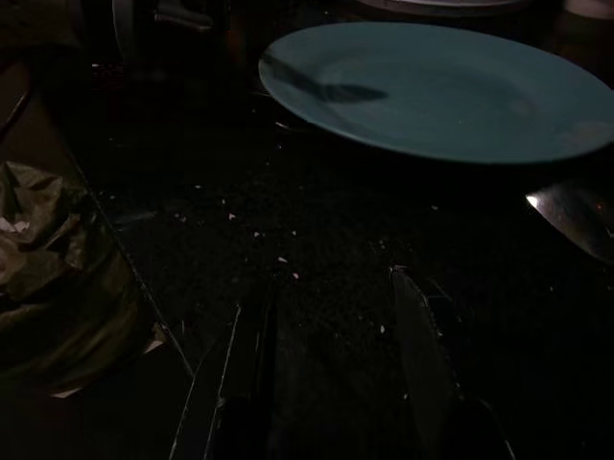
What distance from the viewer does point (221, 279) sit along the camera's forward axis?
0.158 meters

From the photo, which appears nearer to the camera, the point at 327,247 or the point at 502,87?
the point at 327,247

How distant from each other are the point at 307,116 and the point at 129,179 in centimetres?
10.0

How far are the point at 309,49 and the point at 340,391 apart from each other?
0.753ft

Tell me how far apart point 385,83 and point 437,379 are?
22.8cm

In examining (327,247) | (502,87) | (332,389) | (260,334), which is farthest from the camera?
(502,87)

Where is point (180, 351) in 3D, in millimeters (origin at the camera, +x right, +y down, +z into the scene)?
(-42, 45, 134)

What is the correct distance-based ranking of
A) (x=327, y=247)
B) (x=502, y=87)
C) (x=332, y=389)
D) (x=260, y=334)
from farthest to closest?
(x=502, y=87)
(x=327, y=247)
(x=332, y=389)
(x=260, y=334)

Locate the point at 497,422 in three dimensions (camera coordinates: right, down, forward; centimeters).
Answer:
(3.1, 3.2, 6.1)

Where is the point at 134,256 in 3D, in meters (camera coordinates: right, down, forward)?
(-0.072, 0.016, 0.166)

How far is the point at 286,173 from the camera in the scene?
21.3 centimetres

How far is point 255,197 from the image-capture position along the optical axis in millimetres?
197

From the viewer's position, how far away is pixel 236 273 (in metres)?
0.160

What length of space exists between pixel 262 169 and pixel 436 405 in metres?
0.163

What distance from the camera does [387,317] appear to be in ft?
0.478

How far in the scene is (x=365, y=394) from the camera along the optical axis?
124 mm

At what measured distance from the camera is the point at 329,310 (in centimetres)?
14.7

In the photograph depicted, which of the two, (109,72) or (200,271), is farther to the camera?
(109,72)

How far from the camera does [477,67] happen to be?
0.278m

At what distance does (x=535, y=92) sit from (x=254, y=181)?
7.36 inches

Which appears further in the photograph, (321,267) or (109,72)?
(109,72)

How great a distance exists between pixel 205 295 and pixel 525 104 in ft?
0.727

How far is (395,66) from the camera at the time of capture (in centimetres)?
28.2
